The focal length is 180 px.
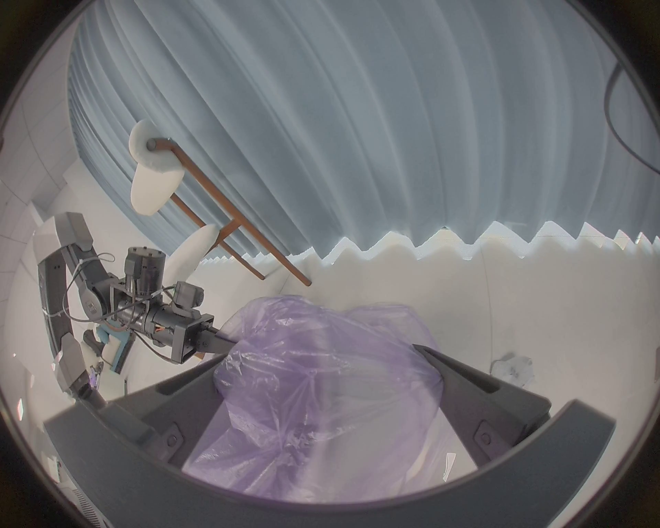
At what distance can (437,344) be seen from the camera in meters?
0.370

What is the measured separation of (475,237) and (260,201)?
30.24 inches

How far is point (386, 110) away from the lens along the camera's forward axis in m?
0.282

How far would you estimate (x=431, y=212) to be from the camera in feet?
1.536

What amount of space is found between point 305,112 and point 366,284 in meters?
0.542

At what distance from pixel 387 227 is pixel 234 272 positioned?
1.023 metres

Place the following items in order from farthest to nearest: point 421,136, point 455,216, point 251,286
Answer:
point 251,286 > point 455,216 > point 421,136

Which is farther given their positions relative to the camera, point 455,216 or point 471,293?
point 455,216

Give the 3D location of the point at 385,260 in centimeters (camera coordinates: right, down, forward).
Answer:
(20.4, -1.3, 62.3)

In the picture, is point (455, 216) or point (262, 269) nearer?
point (455, 216)

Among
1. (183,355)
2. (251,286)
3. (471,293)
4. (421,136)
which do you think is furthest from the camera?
(251,286)

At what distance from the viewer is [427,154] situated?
359 millimetres

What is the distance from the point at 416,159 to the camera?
36.2 cm

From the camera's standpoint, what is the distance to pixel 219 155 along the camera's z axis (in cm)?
51.6

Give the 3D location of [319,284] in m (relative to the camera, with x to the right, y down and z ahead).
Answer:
(-0.037, 0.084, 0.721)

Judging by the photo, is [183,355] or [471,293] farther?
[471,293]

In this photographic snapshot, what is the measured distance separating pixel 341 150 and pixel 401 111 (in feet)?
0.619

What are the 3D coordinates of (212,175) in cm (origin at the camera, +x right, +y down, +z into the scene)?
(-46.6, -35.4, 58.8)

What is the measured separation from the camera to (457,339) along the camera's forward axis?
351 millimetres

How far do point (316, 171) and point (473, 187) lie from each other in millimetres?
446

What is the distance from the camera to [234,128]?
1.314 feet

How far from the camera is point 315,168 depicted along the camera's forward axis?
0.495m

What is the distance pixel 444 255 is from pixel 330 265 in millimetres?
444
